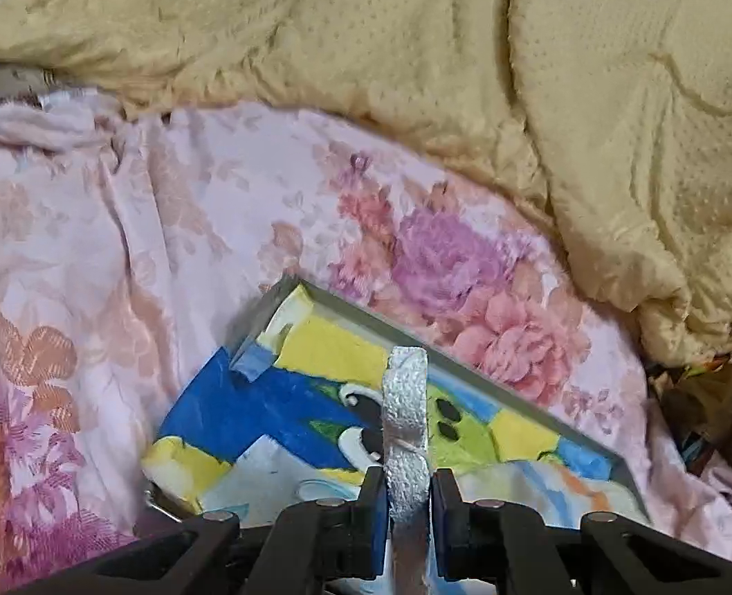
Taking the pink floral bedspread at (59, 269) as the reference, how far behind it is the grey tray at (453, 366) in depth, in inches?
7.4 inches

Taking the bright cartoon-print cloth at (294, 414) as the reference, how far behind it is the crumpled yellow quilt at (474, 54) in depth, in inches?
11.8 inches

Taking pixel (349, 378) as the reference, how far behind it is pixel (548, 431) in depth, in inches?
2.2 inches

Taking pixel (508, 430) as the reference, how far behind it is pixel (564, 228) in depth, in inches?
5.8 inches

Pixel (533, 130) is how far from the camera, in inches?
23.9 inches

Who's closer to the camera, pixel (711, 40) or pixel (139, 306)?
pixel (139, 306)

